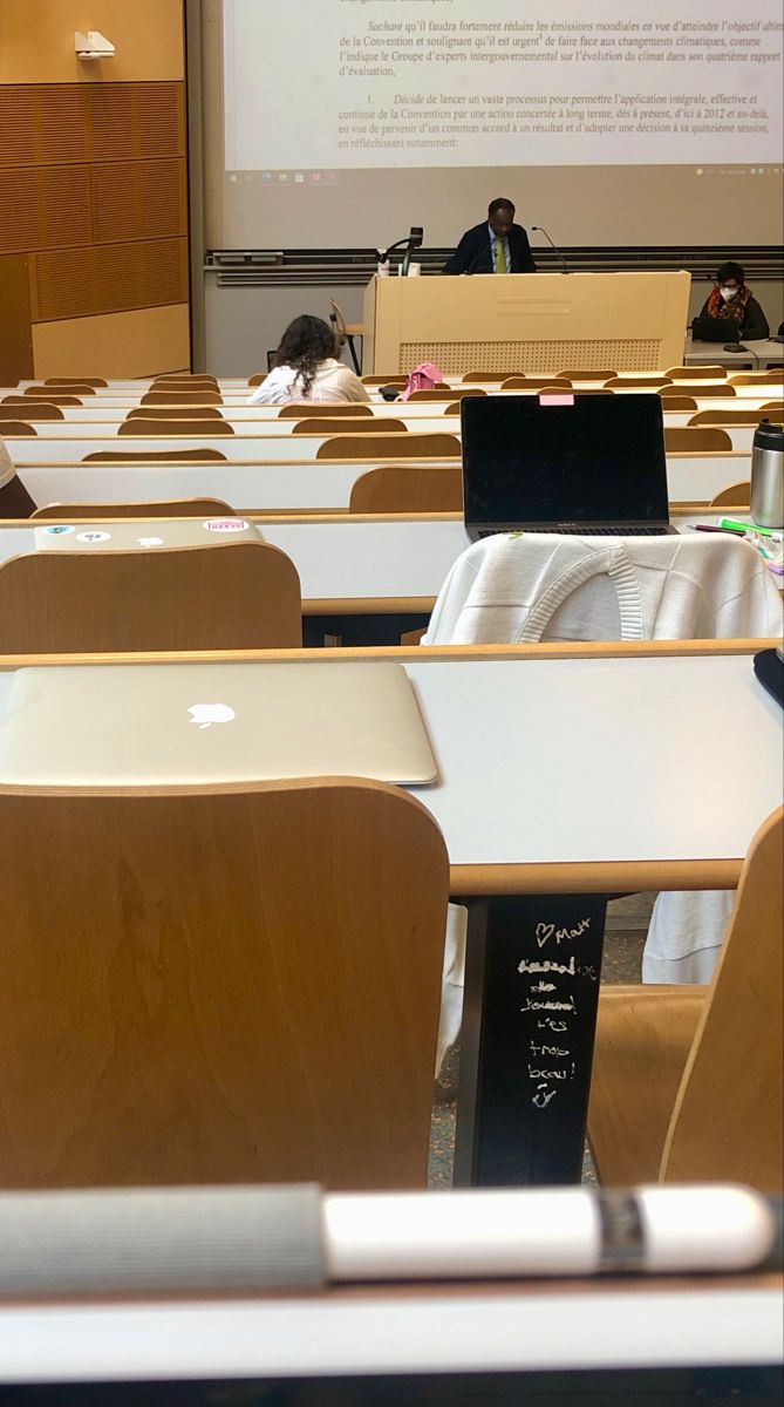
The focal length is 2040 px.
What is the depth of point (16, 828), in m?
1.797
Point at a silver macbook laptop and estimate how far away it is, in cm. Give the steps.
Position in the image: (142, 534)
Endpoints: (35, 539), (258, 530)
Size in pixels = sqrt((258 - 35)^2 + (539 - 530)^2) = 223 px
Actual size ≈ 30.5 cm
Depth = focal length * actual size / size in pixels = 2040 * 30.5 / 223 = 279.0 cm
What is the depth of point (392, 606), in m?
2.875
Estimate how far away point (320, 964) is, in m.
1.852
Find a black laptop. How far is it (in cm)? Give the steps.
Position in the image: (565, 464)
Endpoints: (464, 459), (666, 470)
Size in pixels = sqrt((666 - 464)^2 + (470 - 459)^2) = 202 px
Actual size ≈ 30.0 cm
Depth = focal length * actual size / size in pixels = 2040 * 30.0 / 202 = 303.0 cm
